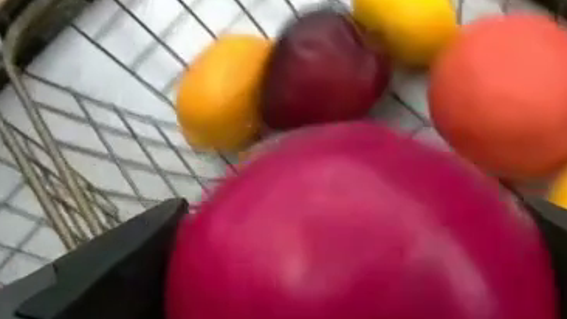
distant one of point (3, 186), point (546, 121): Point (3, 186).
distant one of point (16, 228), point (307, 183): Point (16, 228).
distant one of point (259, 24), point (183, 116): Point (259, 24).
true distance point (16, 228) to point (307, 183): 37.3 centimeters.
point (183, 116)–point (546, 121) distance: 19.2 centimeters.
depth at point (323, 107): 26.0 centimeters.
point (3, 186) to point (259, 24) straight line: 24.4 centimeters.
